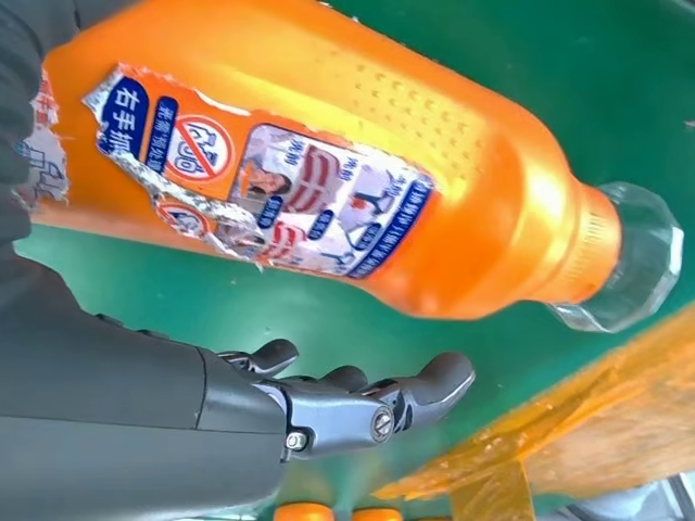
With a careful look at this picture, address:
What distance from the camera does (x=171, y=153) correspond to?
0.115m

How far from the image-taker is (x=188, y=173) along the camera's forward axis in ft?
0.386

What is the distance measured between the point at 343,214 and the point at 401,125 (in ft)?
0.093

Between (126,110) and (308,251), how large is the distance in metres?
0.060

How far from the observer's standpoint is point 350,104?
0.121 meters

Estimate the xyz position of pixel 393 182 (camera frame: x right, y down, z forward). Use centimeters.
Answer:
(1.3, -2.1, 12.7)

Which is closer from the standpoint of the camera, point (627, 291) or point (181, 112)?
point (181, 112)

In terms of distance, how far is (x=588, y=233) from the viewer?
159 mm

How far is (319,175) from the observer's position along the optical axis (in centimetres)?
12.2

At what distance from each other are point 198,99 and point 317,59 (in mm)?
31

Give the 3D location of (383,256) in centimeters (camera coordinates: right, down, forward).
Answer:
(1.1, -0.1, 14.3)

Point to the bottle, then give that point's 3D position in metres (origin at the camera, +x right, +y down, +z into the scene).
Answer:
(345, 163), at (0.000, -0.025, 0.122)

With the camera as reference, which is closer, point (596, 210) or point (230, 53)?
point (230, 53)

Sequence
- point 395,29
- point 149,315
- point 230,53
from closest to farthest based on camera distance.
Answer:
1. point 230,53
2. point 395,29
3. point 149,315

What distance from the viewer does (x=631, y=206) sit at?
0.179m

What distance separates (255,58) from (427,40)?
0.072 meters

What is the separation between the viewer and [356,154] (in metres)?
0.122

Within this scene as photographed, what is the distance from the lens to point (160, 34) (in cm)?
10.7
